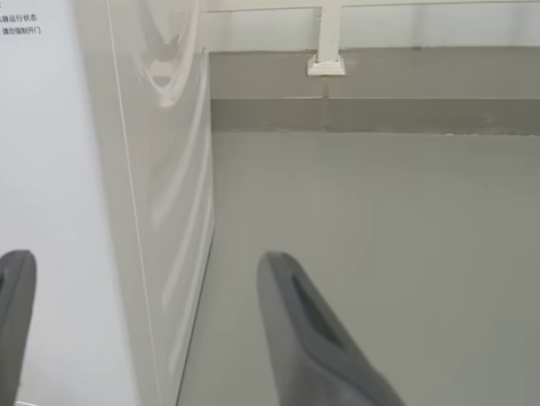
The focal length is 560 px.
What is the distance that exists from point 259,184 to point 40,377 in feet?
1.748

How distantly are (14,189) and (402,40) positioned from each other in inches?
36.15

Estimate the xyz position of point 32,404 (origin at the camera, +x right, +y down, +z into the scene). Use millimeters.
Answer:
(-193, 169, 436)

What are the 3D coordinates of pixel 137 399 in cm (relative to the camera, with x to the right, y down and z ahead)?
(-10.0, 15.1, 42.1)

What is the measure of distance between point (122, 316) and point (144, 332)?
5.6 cm

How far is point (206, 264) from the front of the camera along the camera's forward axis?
2.341 feet

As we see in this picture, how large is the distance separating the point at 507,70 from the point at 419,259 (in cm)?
45.7

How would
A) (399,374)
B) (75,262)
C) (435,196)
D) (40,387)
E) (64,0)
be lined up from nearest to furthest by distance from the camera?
(64,0), (75,262), (40,387), (399,374), (435,196)

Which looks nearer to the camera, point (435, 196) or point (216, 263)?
point (216, 263)

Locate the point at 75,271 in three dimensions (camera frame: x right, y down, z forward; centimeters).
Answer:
(-12.3, 4.5, 34.4)

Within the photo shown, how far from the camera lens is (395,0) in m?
0.986

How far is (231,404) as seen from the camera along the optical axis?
58.8 centimetres

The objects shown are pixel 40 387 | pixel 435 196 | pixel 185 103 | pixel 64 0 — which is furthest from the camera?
pixel 435 196

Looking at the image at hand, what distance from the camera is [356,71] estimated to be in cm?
104.4

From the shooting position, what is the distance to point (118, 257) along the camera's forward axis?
1.128ft

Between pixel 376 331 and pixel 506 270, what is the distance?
199mm

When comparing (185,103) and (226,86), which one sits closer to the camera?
(185,103)

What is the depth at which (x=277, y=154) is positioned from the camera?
3.194 ft

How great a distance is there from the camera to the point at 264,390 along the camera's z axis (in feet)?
1.980

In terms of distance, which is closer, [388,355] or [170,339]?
[170,339]

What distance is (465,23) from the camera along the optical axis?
107.9 cm

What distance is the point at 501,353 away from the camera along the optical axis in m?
0.666

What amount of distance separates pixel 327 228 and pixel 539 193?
31.0 centimetres
